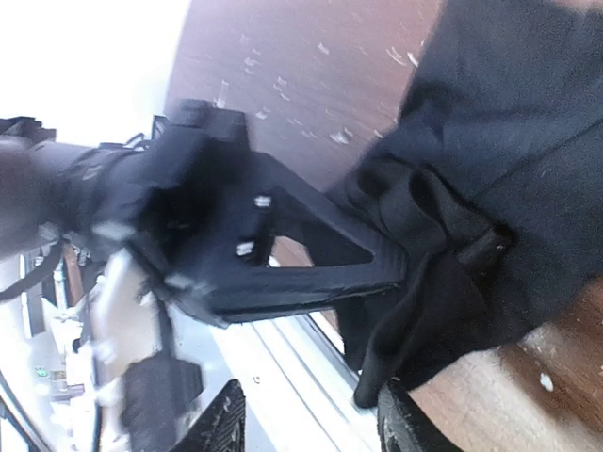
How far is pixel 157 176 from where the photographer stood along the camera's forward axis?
97mm

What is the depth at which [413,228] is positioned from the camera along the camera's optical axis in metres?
0.122

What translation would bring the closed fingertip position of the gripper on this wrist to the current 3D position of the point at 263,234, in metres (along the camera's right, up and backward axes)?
(-0.018, 0.051, -0.033)

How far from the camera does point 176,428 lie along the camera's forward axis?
84 mm

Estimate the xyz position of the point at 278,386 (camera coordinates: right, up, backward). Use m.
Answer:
(-0.022, -0.134, -0.239)

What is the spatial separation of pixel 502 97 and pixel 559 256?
6.2 cm

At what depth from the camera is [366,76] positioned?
0.164m

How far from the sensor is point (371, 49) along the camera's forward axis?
0.160 metres

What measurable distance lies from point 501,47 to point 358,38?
0.094 m

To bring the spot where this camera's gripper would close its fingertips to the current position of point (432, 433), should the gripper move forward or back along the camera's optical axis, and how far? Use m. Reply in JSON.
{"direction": "back", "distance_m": 0.033}

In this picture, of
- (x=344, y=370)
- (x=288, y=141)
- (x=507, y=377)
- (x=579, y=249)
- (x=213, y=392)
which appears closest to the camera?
(x=579, y=249)

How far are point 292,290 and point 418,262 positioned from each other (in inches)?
2.05

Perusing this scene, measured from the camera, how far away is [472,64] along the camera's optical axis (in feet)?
0.349

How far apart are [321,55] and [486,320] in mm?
184

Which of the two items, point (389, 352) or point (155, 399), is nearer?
point (155, 399)

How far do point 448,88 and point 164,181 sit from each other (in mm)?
116

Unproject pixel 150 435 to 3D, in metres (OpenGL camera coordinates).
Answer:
(-0.050, -0.068, -0.078)

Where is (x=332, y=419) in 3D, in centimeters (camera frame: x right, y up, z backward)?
(1.8, -13.4, -19.0)

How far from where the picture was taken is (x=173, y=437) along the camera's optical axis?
8.1cm

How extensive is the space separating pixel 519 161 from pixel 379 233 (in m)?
0.064

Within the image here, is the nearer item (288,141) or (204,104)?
(204,104)

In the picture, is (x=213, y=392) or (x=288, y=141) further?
(x=213, y=392)

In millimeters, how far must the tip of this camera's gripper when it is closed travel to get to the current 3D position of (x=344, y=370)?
116

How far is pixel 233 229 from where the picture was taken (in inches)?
4.61

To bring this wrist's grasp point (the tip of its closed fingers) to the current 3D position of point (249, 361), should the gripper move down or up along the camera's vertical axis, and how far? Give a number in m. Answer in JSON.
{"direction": "down", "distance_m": 0.074}

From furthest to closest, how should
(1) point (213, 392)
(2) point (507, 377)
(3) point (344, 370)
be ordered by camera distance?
(1) point (213, 392) > (3) point (344, 370) > (2) point (507, 377)

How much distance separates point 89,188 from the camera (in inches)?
4.72
